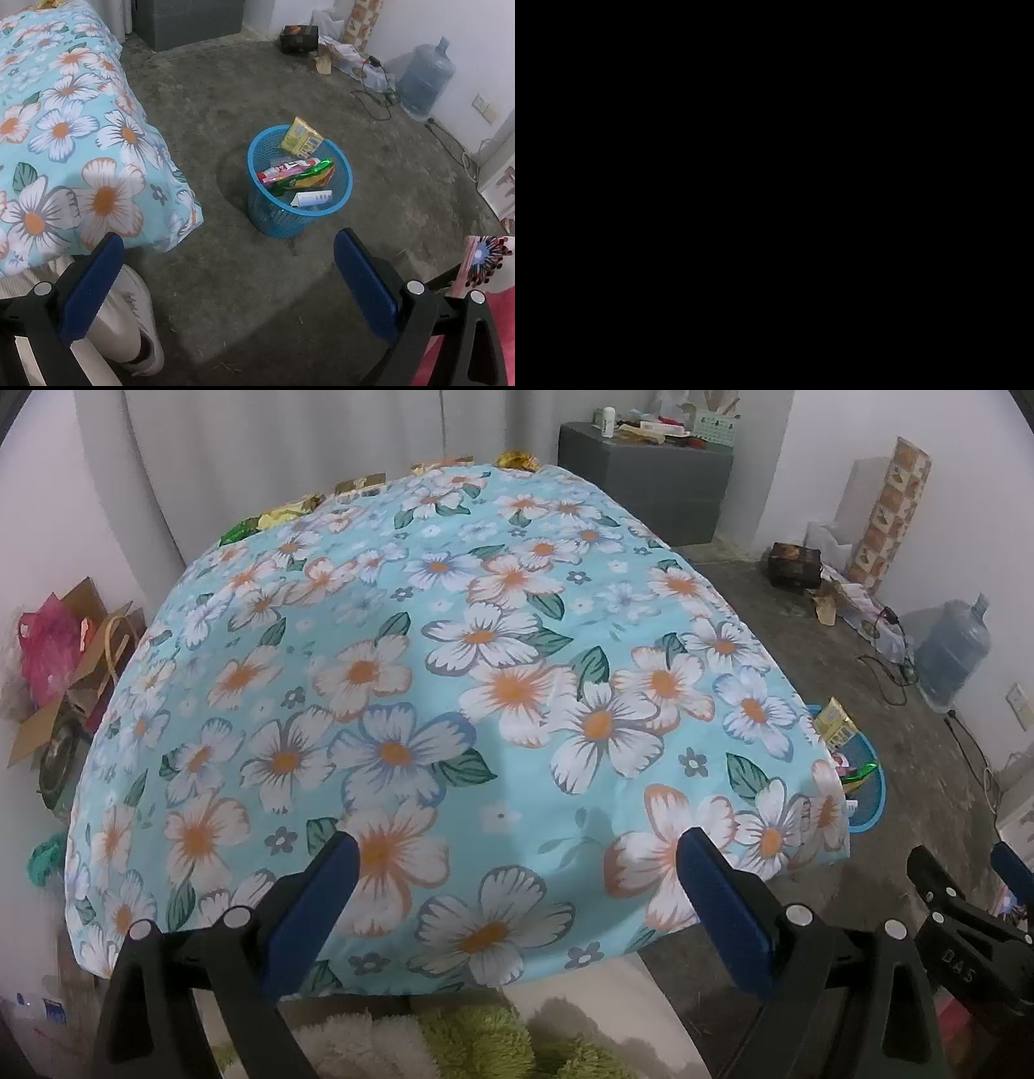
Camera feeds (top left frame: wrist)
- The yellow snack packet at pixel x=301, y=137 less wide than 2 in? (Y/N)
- N
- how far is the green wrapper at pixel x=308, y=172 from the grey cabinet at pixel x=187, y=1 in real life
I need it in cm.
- about 103 cm
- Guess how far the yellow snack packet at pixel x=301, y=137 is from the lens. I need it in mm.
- about 627 mm
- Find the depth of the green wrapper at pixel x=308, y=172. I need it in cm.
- about 50 cm
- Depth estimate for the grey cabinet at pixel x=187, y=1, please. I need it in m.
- about 1.07 m
